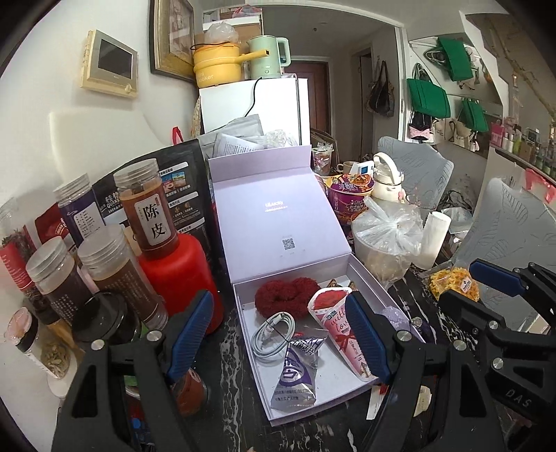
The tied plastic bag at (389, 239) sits 0.344 m from the camera.
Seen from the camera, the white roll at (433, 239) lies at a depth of 0.353 m.
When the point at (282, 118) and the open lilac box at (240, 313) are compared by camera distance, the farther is the point at (282, 118).
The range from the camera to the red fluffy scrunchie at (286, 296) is 0.315 m.
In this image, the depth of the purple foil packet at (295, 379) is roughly 0.215 m.
